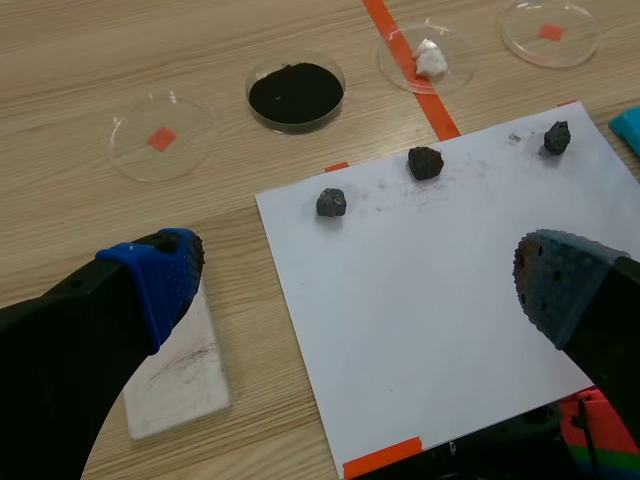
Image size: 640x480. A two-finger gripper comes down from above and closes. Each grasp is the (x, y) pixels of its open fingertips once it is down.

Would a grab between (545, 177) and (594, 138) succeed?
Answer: No

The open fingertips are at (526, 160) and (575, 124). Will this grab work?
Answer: Yes

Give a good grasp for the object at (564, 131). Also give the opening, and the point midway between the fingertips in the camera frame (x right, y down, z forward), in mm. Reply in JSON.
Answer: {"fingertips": [[528, 143], [574, 143]], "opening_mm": 39, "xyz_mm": [190, -87, 326]}

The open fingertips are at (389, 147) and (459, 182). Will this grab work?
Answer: Yes

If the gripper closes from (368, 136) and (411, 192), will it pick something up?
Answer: No

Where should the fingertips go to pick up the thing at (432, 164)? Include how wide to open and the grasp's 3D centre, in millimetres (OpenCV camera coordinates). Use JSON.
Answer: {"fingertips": [[378, 157], [469, 177]], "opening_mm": 74, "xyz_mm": [81, -65, 318]}

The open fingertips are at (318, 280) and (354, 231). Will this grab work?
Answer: No

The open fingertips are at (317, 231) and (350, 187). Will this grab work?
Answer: Yes

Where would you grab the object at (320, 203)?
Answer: [[304, 205], [358, 205]]

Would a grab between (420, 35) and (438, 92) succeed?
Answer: Yes

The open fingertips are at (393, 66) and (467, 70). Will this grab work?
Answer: Yes

